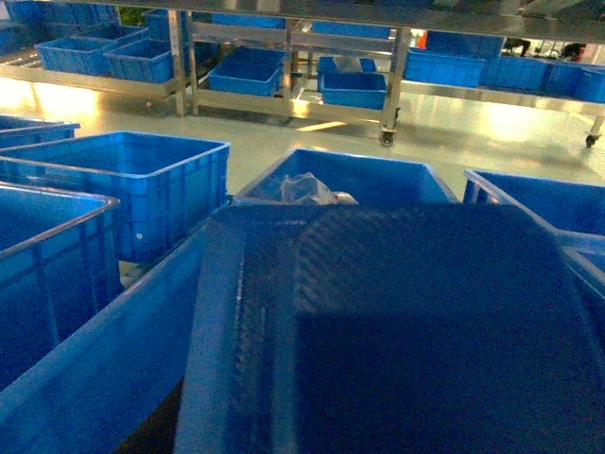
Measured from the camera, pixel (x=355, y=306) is ten centimetres away.
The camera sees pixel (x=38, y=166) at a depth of sixty-three centimetres.
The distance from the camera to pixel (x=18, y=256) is thirty-six centimetres.
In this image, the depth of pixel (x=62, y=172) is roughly sixty-two centimetres.
